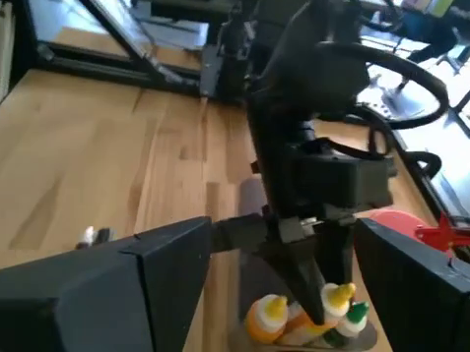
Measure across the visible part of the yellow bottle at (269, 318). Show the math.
True span ≈ 3.6 cm
Opposite edges: (249, 311), (285, 324)
Span in pixels = √((285 - 249)² + (324 - 311)²) = 38 px
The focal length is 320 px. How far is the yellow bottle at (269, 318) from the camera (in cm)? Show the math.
Distance from the camera = focal length · true span / span in pixels = 320 · 3.6 / 38 = 30.3 cm
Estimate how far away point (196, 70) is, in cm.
66.6
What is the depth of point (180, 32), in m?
0.795
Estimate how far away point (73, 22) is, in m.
0.678
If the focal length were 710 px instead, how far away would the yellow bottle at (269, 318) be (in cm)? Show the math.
Distance from the camera = focal length · true span / span in pixels = 710 · 3.6 / 38 = 67.3 cm
